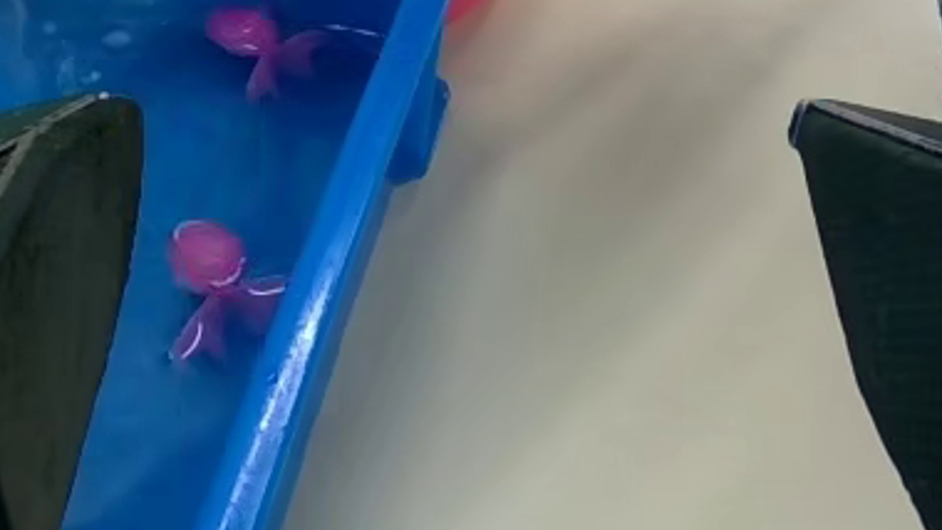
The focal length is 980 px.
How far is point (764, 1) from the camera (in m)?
0.38
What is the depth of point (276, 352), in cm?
18.6
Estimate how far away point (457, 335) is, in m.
0.26
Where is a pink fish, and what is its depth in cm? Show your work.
Position in the image: (246, 30)
Opposite edges: (208, 39), (312, 73)
Apparent size = sqrt((312 - 208)^2 + (73 - 39)^2) = 109 px
Physical size: about 3.4 cm
Distance from the camera = focal length * physical size / apparent size = 980 * 3.4 / 109 = 30.6 cm
